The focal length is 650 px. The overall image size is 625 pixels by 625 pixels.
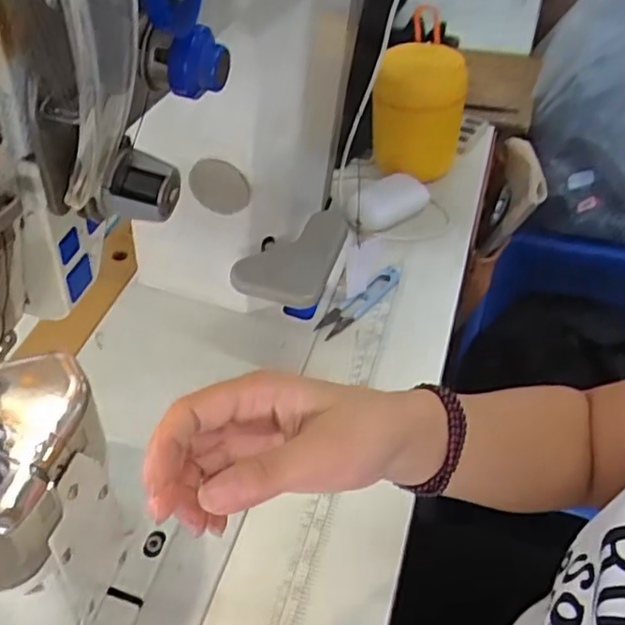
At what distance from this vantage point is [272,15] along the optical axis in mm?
396

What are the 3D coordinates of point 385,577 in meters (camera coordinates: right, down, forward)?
(0.048, 0.174, 0.428)

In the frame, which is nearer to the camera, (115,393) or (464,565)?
(464,565)

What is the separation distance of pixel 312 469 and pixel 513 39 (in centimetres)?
96.5

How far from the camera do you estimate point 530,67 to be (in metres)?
0.86

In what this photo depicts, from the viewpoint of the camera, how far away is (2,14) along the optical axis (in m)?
0.16

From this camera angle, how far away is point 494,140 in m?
0.79

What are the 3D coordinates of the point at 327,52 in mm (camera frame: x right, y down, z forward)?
(12, -213, 537)

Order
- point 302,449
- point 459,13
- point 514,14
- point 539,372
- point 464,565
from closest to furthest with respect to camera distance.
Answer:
point 302,449 → point 464,565 → point 539,372 → point 459,13 → point 514,14

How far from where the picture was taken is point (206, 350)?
0.55 m

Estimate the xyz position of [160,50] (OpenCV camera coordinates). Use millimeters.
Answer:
(-46, -80, 199)

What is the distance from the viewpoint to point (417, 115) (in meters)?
0.65

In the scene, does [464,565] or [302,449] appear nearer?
[302,449]

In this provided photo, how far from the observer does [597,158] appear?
31.38 inches

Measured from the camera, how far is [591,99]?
76.1 cm

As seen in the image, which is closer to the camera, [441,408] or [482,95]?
[441,408]

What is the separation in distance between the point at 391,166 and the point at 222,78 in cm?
50.6

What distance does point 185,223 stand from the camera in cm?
52.9

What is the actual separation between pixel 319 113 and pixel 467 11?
0.45m

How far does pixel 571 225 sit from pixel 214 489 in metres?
0.73

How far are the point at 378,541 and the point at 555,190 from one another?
565mm

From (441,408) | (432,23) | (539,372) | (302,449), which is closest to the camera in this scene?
(302,449)

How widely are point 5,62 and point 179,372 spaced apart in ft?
1.30
